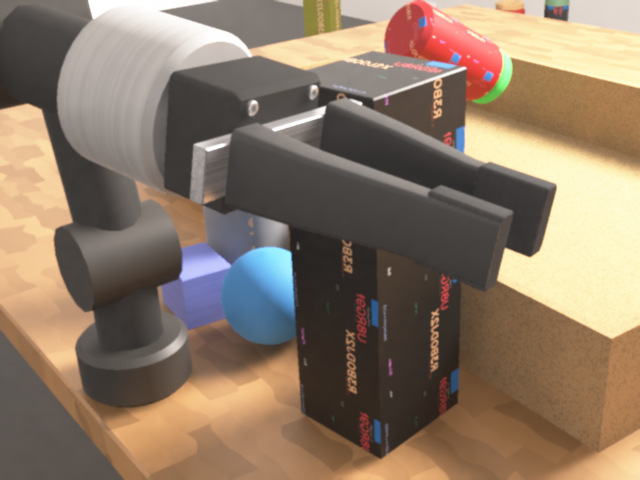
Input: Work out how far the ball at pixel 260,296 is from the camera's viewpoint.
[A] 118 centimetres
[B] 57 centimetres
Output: [B] 57 centimetres
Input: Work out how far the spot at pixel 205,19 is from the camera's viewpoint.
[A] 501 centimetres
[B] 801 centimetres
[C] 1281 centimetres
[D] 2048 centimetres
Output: [A] 501 centimetres
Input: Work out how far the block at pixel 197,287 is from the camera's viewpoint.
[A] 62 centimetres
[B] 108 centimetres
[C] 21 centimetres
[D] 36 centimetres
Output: [A] 62 centimetres
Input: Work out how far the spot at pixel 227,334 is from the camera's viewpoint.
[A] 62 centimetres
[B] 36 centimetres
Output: [A] 62 centimetres
